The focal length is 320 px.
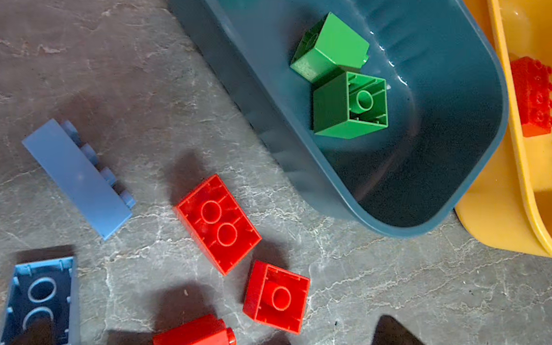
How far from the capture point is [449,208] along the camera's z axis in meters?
0.218

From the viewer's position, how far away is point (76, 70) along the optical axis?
0.184 metres

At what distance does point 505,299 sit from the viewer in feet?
1.091

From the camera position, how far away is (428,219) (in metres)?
0.209

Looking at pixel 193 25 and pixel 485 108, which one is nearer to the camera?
pixel 193 25

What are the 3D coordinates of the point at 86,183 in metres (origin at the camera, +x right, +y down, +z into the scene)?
(-0.099, 0.005, 0.155)

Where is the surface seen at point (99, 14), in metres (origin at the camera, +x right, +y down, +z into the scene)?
(-0.118, -0.099, 0.194)

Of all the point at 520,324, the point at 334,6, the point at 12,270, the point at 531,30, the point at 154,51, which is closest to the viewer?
the point at 12,270

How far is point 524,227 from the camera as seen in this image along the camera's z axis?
263 mm

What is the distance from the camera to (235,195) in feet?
0.743

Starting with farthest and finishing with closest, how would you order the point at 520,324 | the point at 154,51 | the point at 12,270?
the point at 520,324 → the point at 154,51 → the point at 12,270

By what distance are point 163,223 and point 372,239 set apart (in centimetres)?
16.2

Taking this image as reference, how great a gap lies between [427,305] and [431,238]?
49 mm

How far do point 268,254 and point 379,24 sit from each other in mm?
198

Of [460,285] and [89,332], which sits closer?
[89,332]

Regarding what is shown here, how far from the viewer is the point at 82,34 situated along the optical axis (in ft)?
0.617

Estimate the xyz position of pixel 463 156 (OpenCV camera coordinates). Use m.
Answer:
(0.121, -0.011, 0.248)

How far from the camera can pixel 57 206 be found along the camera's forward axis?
0.173m

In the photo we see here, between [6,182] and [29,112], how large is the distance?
0.133 feet

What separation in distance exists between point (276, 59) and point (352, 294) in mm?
173

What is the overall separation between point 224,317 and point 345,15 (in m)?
0.240

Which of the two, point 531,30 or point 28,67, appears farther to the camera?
point 531,30

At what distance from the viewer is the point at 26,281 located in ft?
0.510
